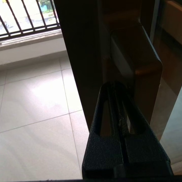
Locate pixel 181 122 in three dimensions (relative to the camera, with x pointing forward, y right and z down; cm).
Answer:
(122.8, 71.7, 24.5)

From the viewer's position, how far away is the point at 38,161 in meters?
1.172

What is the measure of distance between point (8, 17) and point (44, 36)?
1.270ft

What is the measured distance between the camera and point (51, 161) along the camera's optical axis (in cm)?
116.0

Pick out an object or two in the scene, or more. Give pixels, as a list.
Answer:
- bar handle [139, 60]

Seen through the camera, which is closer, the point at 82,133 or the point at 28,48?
the point at 82,133

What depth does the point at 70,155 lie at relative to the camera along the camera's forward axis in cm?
116.7

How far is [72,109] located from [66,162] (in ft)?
1.504

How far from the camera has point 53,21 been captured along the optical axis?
6.058 ft

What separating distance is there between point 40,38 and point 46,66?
0.314 metres

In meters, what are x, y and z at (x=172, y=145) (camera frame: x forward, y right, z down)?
(1.127, 0.591, 0.395)

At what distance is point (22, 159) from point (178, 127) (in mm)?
1188

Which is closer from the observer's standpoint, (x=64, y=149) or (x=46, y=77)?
(x=64, y=149)

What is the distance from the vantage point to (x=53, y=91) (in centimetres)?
163.7

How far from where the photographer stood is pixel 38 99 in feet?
5.199

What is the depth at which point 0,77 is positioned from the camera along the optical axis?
1.886 meters

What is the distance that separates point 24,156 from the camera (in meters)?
1.215
